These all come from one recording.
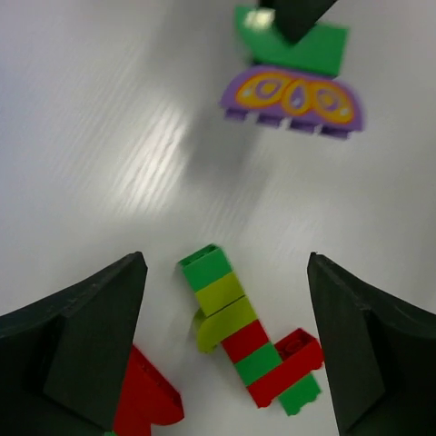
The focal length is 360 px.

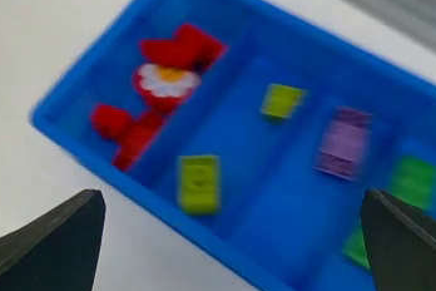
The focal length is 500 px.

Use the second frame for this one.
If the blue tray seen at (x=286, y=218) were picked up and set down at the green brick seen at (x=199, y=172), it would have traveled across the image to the left.
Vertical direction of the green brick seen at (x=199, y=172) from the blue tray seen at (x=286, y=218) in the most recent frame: up
